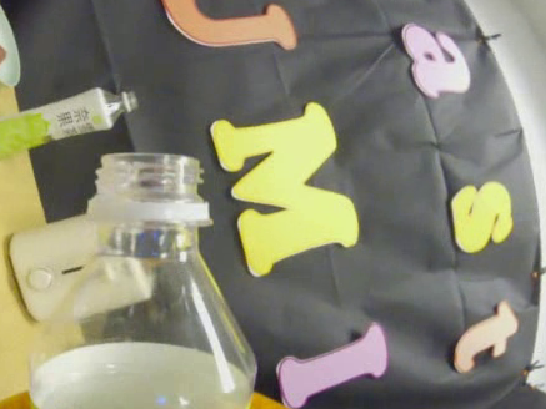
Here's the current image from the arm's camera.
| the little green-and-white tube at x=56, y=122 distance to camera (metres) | 0.448 |
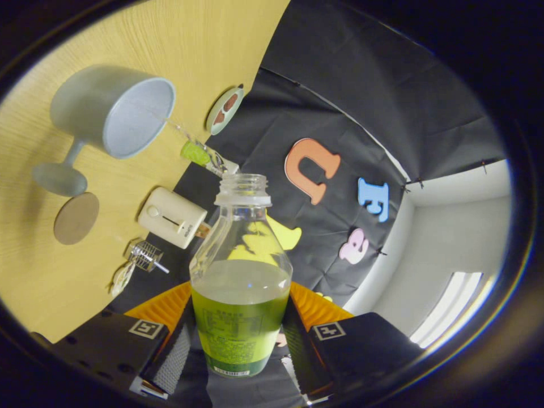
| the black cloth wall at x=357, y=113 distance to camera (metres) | 0.849 |
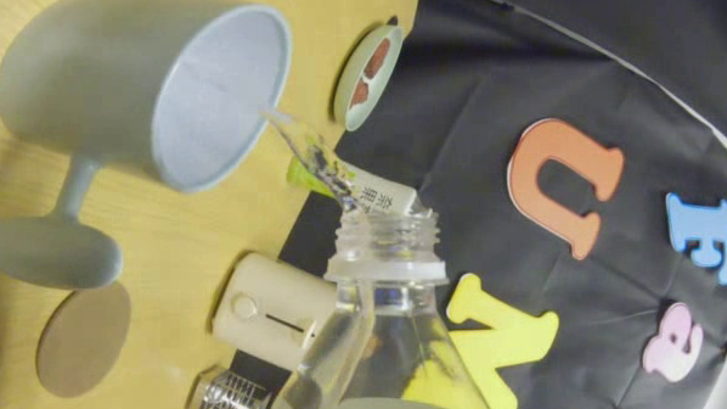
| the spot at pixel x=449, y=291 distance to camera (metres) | 0.751 |
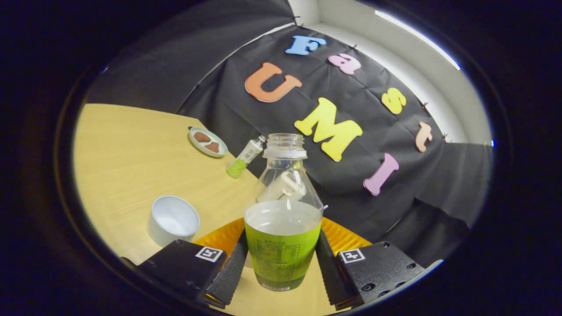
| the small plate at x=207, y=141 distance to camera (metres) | 0.589 |
